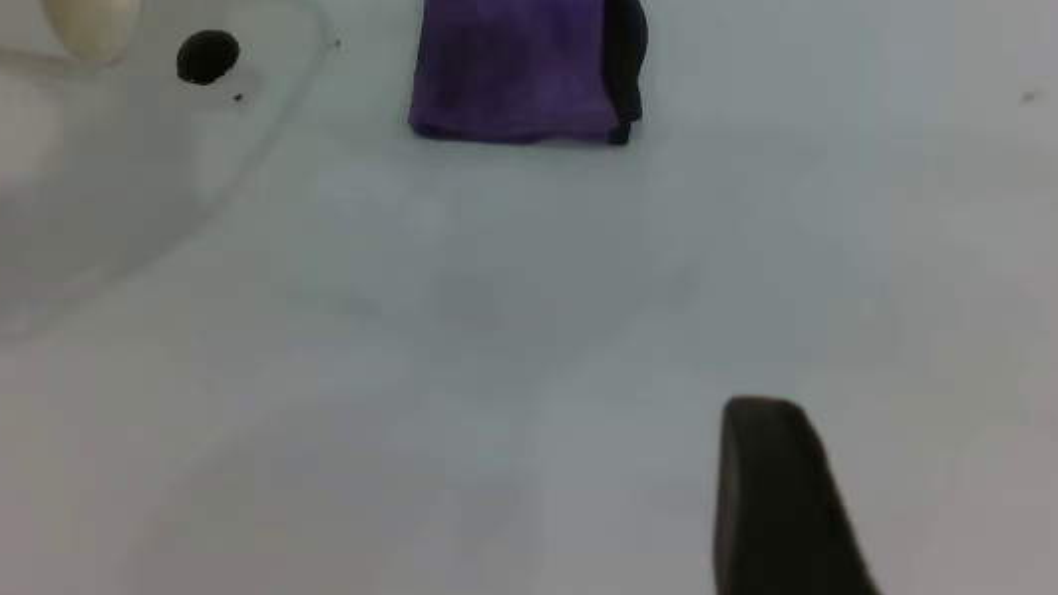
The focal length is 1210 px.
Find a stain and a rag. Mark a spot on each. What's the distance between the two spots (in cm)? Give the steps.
Stain: at (207, 56), depth ≈ 61.0 cm
Rag: at (520, 36), depth ≈ 58.6 cm
Difference across the image ≈ 15.7 cm
Depth difference = 61.0 - 58.6 = 2.4 cm
Straight-line distance = √(difference across the image² + depth difference²) = √(15.7² + 2.4²) = 15.9 cm
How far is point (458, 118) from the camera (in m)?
0.569
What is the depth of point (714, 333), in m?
0.511
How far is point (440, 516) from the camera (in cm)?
48.1
